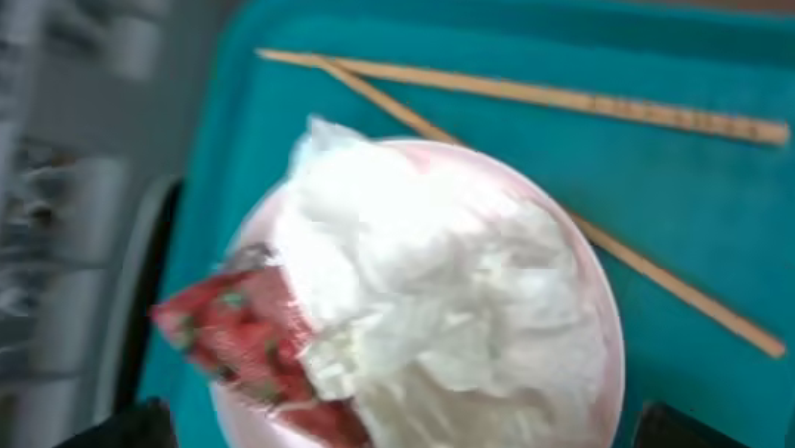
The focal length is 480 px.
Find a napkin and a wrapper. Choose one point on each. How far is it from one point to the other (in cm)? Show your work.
Napkin: pixel (436, 297), depth ≈ 20.2 cm
Wrapper: pixel (251, 348), depth ≈ 21.4 cm
Difference across the image ≈ 8.5 cm
Depth difference = 21.4 − 20.2 = 1.2 cm
Total distance = √(difference across the image² + depth difference²) = √(8.5² + 1.2²) = 8.6 cm
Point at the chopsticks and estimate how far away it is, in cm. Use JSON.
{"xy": [554, 95], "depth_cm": 20.4}
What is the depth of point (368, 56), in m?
0.233
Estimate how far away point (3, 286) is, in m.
0.188
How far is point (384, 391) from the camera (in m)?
0.196
